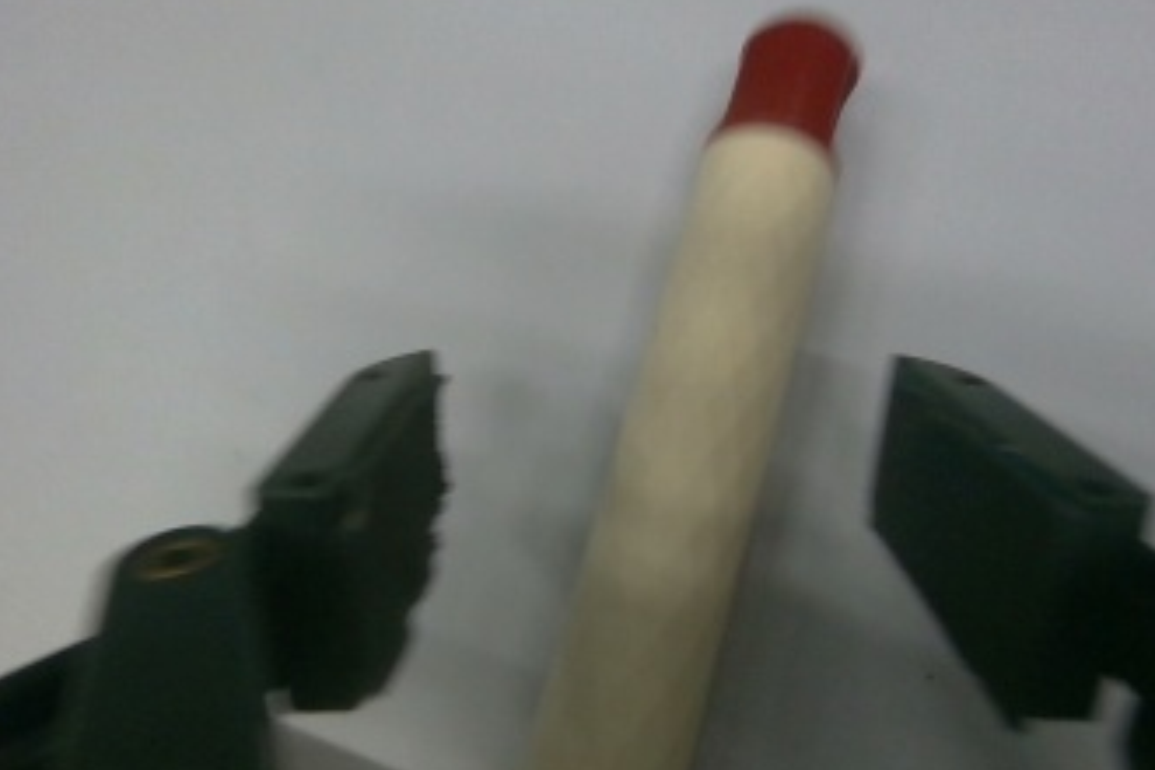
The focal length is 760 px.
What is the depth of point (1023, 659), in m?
0.067
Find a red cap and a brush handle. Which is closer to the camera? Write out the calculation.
Red cap: pixel (799, 64), depth ~ 12.1 cm
Brush handle: pixel (631, 670), depth ~ 8.1 cm
Compare the depths: 8.1 < 12.1
Closer to the camera: brush handle
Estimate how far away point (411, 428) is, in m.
0.082
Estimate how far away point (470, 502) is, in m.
0.124
